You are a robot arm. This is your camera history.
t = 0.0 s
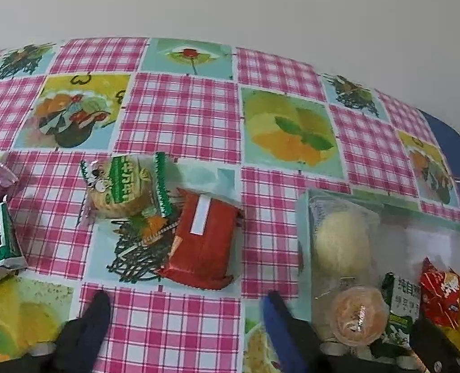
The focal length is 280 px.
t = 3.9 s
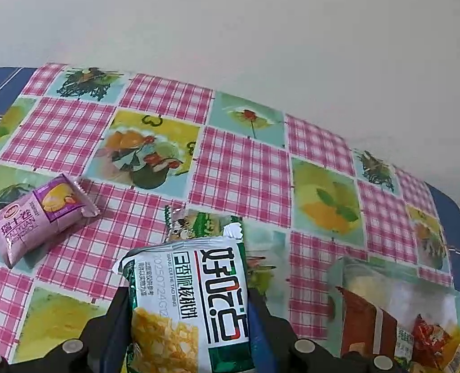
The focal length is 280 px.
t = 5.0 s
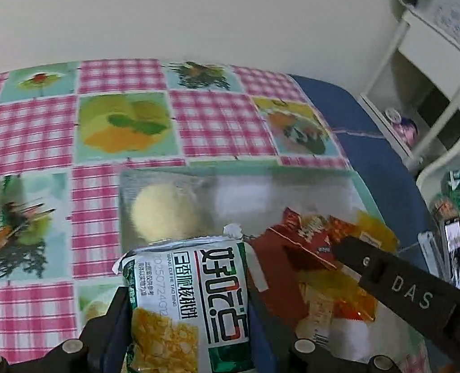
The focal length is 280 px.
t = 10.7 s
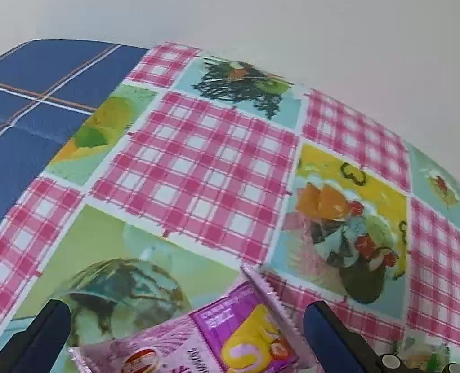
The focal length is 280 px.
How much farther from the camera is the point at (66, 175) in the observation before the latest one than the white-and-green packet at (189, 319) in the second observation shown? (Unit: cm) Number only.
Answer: 15.0
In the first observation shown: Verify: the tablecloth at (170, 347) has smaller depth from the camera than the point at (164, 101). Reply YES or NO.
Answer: YES
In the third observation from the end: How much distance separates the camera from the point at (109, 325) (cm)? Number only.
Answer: 7.5
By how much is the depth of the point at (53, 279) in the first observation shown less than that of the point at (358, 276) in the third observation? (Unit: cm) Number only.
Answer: 4.5
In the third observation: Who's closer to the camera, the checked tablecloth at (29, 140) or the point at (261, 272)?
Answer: point at (261, 272)
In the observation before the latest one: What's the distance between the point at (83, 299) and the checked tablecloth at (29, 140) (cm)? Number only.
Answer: 19.7
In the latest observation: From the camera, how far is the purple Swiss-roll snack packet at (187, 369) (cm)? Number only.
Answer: 9.0
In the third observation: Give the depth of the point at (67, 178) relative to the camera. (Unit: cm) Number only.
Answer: 24.4
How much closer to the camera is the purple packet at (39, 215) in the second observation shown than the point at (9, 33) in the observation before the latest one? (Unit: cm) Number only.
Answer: 6.2
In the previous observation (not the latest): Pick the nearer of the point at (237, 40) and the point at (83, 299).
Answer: point at (83, 299)
